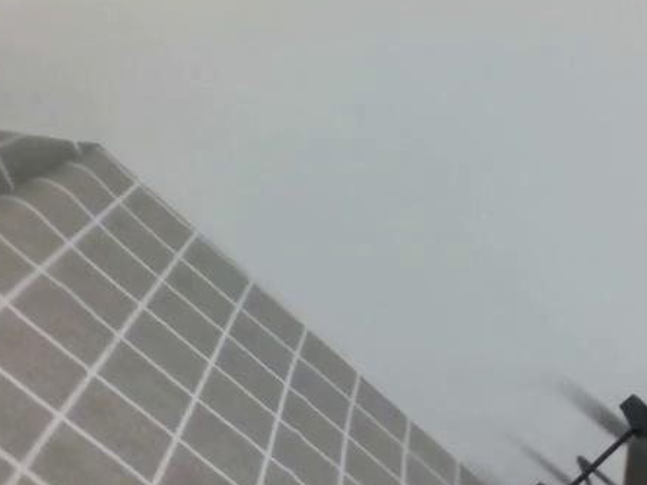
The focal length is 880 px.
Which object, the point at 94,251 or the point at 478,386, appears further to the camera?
the point at 478,386

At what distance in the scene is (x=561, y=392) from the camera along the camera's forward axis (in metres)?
0.589

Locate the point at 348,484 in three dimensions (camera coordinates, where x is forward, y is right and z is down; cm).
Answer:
(48.3, 1.4, 13.4)

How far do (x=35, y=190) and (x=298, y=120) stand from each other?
0.156m

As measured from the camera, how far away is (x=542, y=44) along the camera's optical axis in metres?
0.502

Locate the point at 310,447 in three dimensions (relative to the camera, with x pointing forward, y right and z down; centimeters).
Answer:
(48.2, -0.7, 11.3)

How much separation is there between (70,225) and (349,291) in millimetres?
187

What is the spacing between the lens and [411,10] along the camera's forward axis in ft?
1.649

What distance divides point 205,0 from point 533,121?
0.663 ft

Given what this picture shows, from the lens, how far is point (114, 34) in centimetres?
52.7

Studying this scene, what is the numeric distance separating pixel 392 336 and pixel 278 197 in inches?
4.74

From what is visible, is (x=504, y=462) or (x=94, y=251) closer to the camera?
(x=94, y=251)

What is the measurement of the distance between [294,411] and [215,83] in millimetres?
199

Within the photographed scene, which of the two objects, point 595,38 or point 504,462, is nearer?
point 595,38

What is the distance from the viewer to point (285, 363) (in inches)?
21.06

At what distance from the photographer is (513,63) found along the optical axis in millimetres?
508

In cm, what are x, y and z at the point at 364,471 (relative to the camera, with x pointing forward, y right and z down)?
(50.7, 2.4, 13.3)

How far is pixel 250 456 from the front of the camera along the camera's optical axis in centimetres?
43.3

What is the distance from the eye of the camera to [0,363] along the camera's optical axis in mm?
355

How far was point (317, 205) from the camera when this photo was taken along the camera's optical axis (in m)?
0.555
